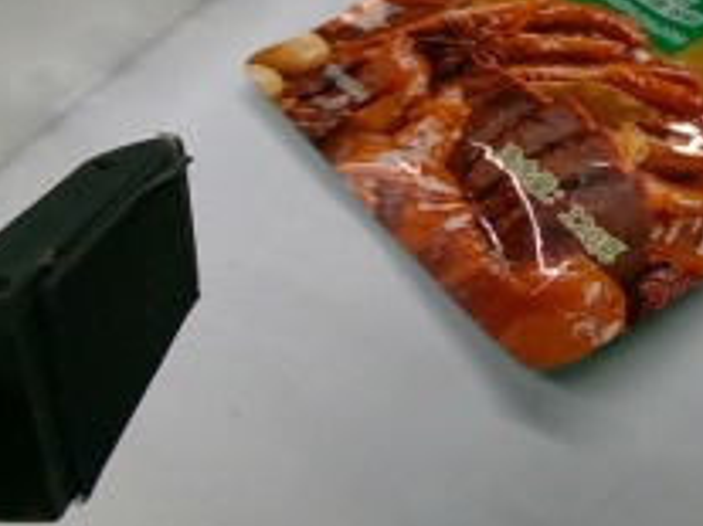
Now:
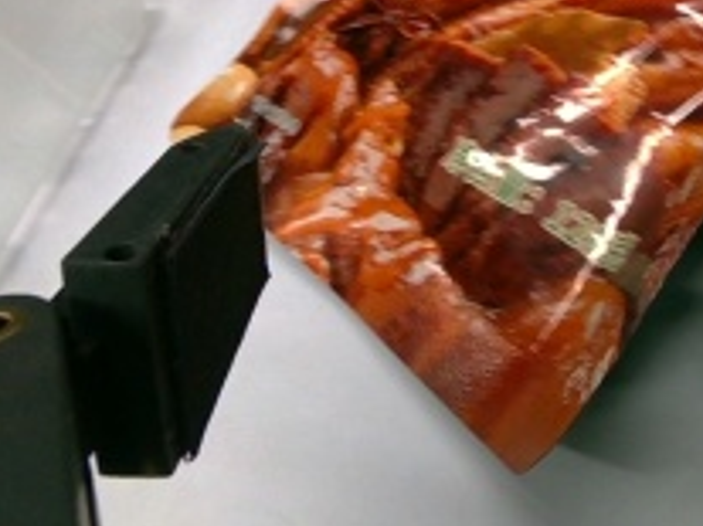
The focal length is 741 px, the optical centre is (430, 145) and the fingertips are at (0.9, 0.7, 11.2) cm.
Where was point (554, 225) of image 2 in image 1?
[566, 219]
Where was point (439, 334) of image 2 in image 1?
[463, 266]
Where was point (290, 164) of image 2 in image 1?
[353, 122]
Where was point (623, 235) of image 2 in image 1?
[615, 241]
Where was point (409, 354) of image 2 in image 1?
[437, 273]
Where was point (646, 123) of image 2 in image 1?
[645, 175]
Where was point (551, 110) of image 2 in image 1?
[581, 146]
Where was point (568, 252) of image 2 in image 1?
[572, 238]
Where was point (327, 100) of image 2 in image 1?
[399, 85]
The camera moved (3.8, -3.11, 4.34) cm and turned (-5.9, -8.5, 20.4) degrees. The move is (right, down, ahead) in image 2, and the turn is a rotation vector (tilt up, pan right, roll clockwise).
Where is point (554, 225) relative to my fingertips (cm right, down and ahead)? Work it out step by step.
In image 1: (566, 219)
Lens distortion: small
Corrected for the turn = (566, 219) rotated by (5.9, 8.5, -20.4) degrees = (686, 71)
Disparity in y = 71 − 225 = -154 px
Pixels from centre = 71 − 145 = -74 px
Depth = (focal length × move down − pixels from centre × move ahead) ÷ disparity = (741 × (-3.11) − (-74) × 4.34) ÷ (-154) = (-2304.51 − (-321.16)) ÷ (-154) = -1983.35 ÷ (-154) = 12.9 cm
Right of the camera = (x − centre x) × depth ÷ focal length = (554 − 430) × 12.9 ÷ 741 = 2.2 cm
Down from the camera = (y − centre y) × depth ÷ focal length = (225 − 145) × 12.9 ÷ 741 = 1.4 cm
Offset = (right, down, depth) − fingertips = (2.2, 1.4, 12.9) − (0.9, 0.7, 11.2) = (1.3, 0.7, 1.7) cm
Would the fingertips close on that exact spot? maybe
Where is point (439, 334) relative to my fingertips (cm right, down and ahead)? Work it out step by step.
In image 1: (463, 266)
Lens distortion: small
Corrected for the turn = (463, 266) rotated by (5.9, 8.5, -20.4) degrees = (599, 153)
Disparity in y = 153 − 334 = -181 px
Pixels from centre = 153 − 145 = 8 px
Depth = (focal length × move down − pixels from centre × move ahead) ÷ disparity = (741 × (-3.11) − 8 × 4.34) ÷ (-181) = (-2304.51 − 34.72) ÷ (-181) = -2339.23 ÷ (-181) = 12.9 cm
Right of the camera = (x − centre x) × depth ÷ focal length = (439 − 430) × 12.9 ÷ 741 = 0.2 cm
Down from the camera = (y − centre y) × depth ÷ focal length = (334 − 145) × 12.9 ÷ 741 = 3.3 cm
Offset = (right, down, depth) − fingertips = (0.2, 3.3, 12.9) − (0.9, 0.7, 11.2) = (-0.7, 2.6, 1.7) cm
Would the fingertips close on that exact spot? no
